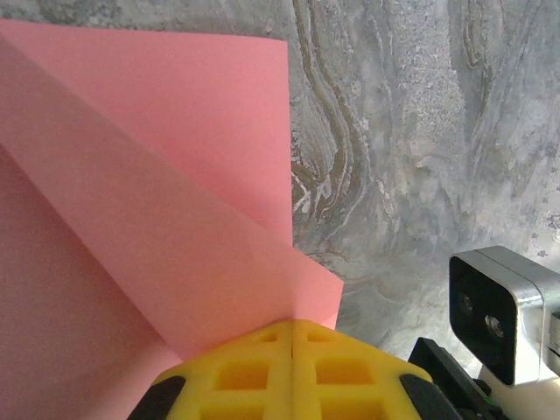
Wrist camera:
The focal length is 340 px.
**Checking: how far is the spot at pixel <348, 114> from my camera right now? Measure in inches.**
Around 5.0 inches

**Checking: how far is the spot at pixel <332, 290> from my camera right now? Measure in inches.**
Around 4.0 inches

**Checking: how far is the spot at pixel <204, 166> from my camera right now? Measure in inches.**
Around 3.3 inches

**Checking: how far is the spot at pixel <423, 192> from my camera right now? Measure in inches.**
Around 7.5 inches

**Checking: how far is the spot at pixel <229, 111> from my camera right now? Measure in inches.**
Around 3.4 inches

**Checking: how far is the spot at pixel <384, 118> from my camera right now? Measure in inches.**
Around 5.7 inches

